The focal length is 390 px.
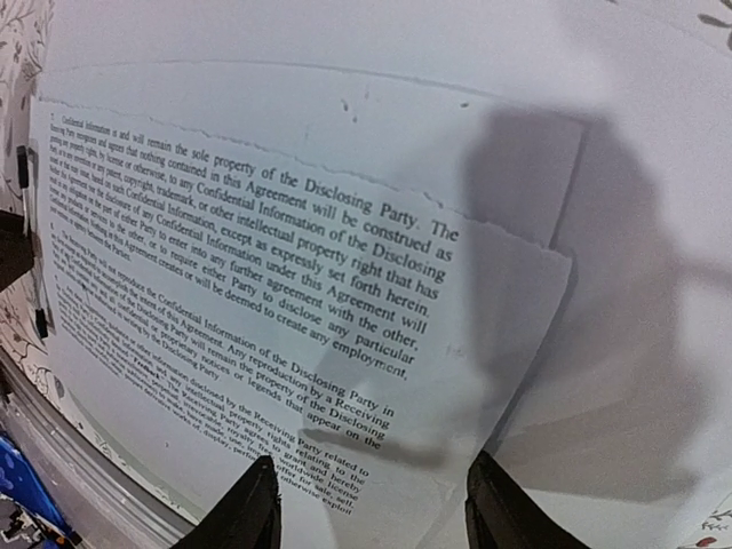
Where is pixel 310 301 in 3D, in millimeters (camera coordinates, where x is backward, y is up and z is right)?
(-100, -7, -15)

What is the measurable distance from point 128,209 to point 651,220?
15.1 cm

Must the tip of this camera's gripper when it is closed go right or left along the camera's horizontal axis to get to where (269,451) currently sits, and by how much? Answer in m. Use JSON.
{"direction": "left", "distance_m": 0.036}

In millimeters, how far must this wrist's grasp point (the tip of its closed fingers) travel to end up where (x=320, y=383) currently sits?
29

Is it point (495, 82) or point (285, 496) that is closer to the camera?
point (495, 82)

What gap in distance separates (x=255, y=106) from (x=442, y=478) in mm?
115

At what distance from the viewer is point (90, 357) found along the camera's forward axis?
16.0 centimetres

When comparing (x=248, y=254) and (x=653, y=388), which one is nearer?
(x=653, y=388)

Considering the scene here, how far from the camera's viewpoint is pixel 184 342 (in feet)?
0.406

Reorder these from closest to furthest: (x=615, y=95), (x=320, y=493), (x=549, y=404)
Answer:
(x=615, y=95)
(x=549, y=404)
(x=320, y=493)

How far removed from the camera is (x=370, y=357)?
98 mm

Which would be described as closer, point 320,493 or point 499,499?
point 499,499

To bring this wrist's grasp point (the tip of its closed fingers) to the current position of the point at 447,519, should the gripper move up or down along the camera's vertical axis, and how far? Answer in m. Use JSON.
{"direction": "down", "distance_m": 0.028}

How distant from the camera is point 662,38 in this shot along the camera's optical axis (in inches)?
2.10

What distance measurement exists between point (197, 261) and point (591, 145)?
108 mm

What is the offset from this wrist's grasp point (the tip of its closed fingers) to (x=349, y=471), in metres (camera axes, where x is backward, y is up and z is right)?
(-0.022, -0.011, -0.007)

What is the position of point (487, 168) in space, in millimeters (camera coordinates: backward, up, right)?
(-76, 21, 25)

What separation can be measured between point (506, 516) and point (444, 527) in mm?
59

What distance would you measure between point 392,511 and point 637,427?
0.269 ft

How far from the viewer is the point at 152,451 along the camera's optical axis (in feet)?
0.541

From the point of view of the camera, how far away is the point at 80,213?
0.426 feet

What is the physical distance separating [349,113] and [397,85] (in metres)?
0.013

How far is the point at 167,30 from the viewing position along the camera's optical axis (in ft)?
0.306

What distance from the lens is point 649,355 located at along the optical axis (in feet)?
0.240

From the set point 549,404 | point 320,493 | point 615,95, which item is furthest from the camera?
point 320,493

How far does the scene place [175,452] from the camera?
15.4 cm

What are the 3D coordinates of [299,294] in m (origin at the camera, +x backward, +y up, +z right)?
(-0.100, -0.006, -0.018)
